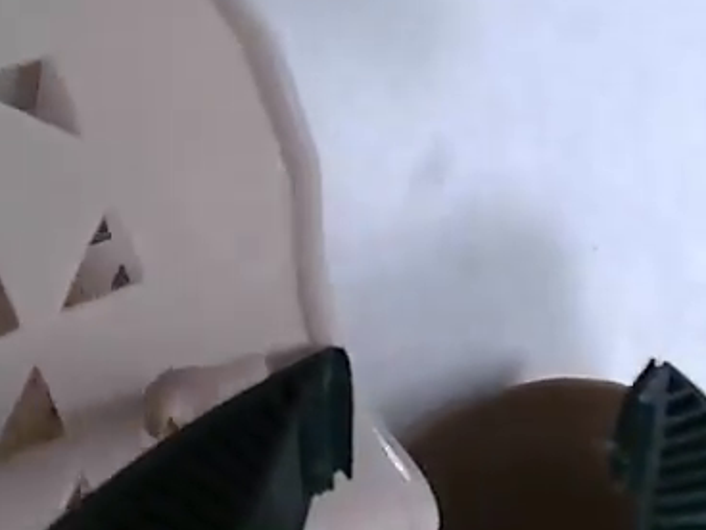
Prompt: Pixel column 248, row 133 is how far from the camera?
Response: Around 152 millimetres.

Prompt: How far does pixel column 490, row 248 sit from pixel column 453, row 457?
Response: Looks like 43 millimetres.

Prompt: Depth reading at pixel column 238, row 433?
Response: Its depth is about 113 millimetres.

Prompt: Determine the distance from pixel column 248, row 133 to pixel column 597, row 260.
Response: I'd say 72 millimetres.

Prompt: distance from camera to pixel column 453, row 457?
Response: It's 174 millimetres away.

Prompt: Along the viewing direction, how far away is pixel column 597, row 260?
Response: The camera is 168 millimetres from pixel column 597, row 260.

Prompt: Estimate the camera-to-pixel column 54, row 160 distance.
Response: Estimated at 149 millimetres.

